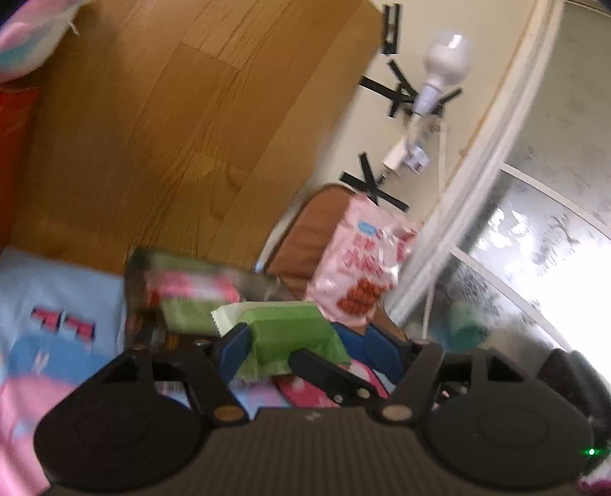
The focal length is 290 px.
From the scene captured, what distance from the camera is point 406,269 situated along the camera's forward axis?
71.7cm

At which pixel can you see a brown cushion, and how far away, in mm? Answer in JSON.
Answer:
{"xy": [309, 237], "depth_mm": 488}

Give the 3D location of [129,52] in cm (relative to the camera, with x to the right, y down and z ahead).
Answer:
(-20.6, -23.7, 20.2)

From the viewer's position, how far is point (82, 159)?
0.24m

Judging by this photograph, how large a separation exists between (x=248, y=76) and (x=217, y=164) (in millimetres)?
122

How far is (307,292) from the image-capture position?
49.2 cm

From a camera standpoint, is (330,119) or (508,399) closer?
(508,399)

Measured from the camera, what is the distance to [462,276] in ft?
2.13

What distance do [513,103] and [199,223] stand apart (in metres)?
0.83

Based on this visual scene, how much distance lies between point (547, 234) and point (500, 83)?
1.447 ft

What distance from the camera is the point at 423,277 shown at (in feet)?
2.33

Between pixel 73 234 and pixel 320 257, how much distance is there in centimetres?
40.8

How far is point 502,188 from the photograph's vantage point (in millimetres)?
593

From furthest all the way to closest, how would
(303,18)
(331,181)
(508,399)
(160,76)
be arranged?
(331,181) > (303,18) > (160,76) > (508,399)

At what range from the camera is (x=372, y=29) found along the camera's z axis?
32.7cm

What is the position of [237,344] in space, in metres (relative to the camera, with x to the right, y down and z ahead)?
(-0.032, 0.035, 0.116)

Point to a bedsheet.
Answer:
[57, 324]

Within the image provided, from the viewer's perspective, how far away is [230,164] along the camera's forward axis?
0.35 m

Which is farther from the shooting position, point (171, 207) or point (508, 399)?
point (171, 207)
